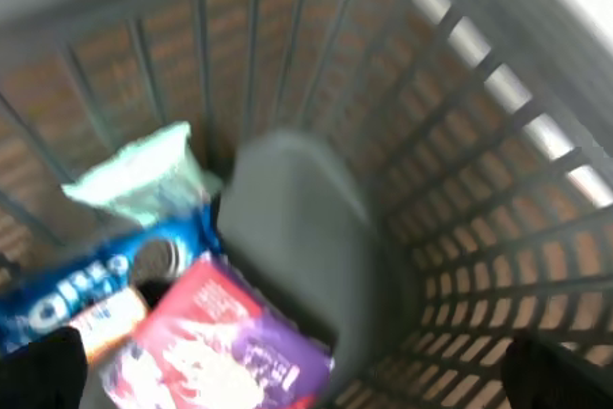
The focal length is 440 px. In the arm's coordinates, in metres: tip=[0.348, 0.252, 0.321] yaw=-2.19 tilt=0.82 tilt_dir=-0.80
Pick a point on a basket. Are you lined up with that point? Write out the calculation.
Basket: pixel (417, 55)
Spot straight below the gripper: (225, 353)
Error right in the image ~ 0.108 m
Error up in the image ~ 0.189 m
Image right, in the arm's axes = (cos(yaw), sin(yaw)) = (cos(-2.19), sin(-2.19)) = (-0.580, -0.814)
Image up, in the arm's axes = (-sin(yaw), cos(yaw)) = (0.814, -0.580)
Move = error right * image right + error up * image up = 0.108 * (-0.580, -0.814) + 0.189 * (0.814, -0.580) = (0.091, -0.198) m
New position = tip + move = (0.348, 0.252) + (0.091, -0.198) = (0.439, 0.054) m
Distance to move = sqrt(0.091**2 + (-0.198)**2) = 0.218 m
Lined up (within 0.02 m)? 0.218 >= 0.02, so no
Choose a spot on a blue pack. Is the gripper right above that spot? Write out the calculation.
Blue pack: pixel (151, 254)
Spot straight below the gripper: (225, 353)
Error right in the image ~ -0.063 m
Error up in the image ~ 0.074 m
Image right, in the arm's axes = (cos(yaw), sin(yaw)) = (cos(-2.19), sin(-2.19)) = (-0.580, -0.814)
Image up, in the arm's axes = (-sin(yaw), cos(yaw)) = (0.814, -0.580)
Move = error right * image right + error up * image up = -0.063 * (-0.580, -0.814) + 0.074 * (0.814, -0.580) = (0.097, 0.008) m
New position = tip + move = (0.348, 0.252) + (0.097, 0.008) = (0.445, 0.260) m
Distance to move = sqrt(0.097**2 + 0.008**2) = 0.097 m
Lined up (within 0.02 m)? 0.097 >= 0.02, so no
